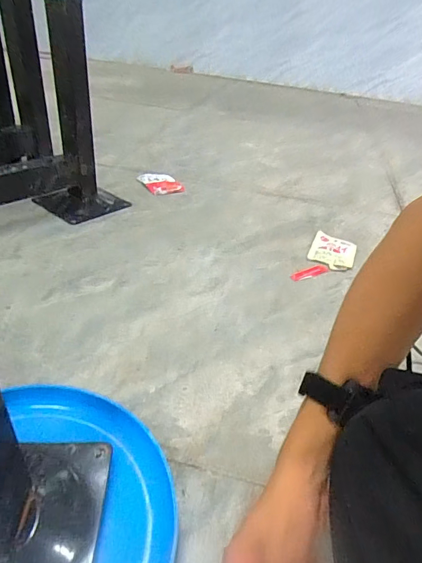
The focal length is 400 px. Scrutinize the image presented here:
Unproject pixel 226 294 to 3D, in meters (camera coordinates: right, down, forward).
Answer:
(0.025, 0.023, 0.672)

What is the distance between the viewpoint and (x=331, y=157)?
4.550 ft

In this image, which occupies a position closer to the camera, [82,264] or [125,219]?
[82,264]

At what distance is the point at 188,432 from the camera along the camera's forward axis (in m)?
0.46

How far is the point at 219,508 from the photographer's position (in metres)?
0.39

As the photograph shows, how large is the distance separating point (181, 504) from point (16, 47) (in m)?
0.91

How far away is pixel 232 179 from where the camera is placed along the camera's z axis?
1113mm

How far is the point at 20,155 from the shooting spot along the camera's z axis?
0.95 m

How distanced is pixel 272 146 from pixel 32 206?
2.736ft

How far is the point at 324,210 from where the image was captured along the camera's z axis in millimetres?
1012

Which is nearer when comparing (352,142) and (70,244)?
(70,244)

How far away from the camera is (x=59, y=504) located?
356mm

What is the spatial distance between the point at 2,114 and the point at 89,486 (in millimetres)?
948

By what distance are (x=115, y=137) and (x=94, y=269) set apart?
0.78m

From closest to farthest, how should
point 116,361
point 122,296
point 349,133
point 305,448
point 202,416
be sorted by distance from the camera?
point 305,448 → point 202,416 → point 116,361 → point 122,296 → point 349,133

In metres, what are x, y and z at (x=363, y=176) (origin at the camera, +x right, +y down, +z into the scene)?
(0.480, -0.330, 1.262)

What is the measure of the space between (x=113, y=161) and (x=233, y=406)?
2.927ft

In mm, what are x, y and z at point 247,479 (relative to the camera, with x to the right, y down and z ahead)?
(38, 206, 417)

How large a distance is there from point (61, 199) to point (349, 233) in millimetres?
645

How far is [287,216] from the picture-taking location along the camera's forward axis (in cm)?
96.3

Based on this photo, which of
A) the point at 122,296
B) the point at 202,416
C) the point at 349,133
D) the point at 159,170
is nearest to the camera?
the point at 202,416

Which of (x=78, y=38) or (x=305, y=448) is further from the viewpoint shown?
(x=78, y=38)

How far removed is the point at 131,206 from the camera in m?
0.93
